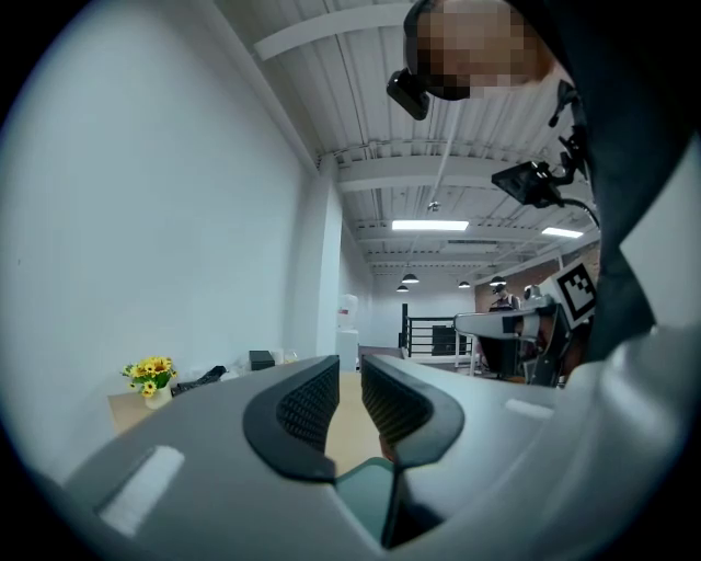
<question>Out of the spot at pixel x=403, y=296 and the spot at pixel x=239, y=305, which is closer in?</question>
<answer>the spot at pixel x=239, y=305</answer>
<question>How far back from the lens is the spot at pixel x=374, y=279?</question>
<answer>~17.1 feet</answer>
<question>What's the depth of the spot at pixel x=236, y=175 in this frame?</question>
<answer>~2.6 feet</answer>
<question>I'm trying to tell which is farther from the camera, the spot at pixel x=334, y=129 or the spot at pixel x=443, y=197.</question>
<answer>the spot at pixel x=443, y=197</answer>
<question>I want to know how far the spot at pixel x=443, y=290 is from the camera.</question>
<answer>~15.2 feet</answer>
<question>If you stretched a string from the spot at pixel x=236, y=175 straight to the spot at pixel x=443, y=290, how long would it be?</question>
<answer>~17.5 feet</answer>
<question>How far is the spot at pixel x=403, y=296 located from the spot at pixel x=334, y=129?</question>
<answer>~14.5 feet</answer>
